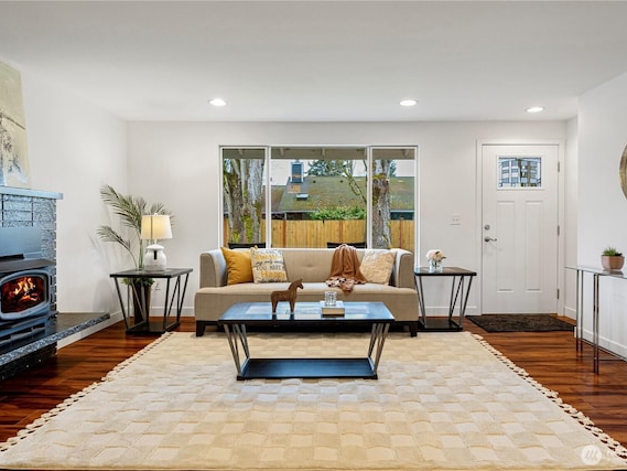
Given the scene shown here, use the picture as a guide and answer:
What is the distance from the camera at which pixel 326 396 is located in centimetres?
273

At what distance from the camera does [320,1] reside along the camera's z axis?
2.49 meters

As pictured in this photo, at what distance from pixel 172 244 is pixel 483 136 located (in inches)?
154

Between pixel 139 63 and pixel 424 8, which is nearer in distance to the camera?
pixel 424 8

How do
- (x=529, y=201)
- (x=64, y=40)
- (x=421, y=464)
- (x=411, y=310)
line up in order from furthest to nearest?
(x=529, y=201) → (x=411, y=310) → (x=64, y=40) → (x=421, y=464)

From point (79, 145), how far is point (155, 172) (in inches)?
44.2

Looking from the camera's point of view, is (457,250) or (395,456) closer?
(395,456)

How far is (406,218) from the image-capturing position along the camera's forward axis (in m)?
5.52

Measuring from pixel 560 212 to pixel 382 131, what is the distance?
230 centimetres

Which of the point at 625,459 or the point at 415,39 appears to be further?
the point at 415,39

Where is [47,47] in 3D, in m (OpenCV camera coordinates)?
(-1.82, -1.28, 3.22)

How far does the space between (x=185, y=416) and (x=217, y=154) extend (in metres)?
3.60

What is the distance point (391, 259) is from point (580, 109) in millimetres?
2296

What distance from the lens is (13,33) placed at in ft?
9.78

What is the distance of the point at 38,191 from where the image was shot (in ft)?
11.8

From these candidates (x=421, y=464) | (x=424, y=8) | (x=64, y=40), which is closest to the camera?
(x=421, y=464)

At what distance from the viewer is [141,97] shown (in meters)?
4.44

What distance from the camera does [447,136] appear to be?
5.38 meters

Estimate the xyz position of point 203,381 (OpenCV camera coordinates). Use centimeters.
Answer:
(-72, 96, 306)

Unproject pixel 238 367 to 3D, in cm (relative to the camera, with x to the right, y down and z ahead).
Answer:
(-50, 89, 312)

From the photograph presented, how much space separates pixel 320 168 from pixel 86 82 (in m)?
2.59

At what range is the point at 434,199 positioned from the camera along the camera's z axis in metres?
5.39

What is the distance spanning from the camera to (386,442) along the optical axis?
84.4 inches
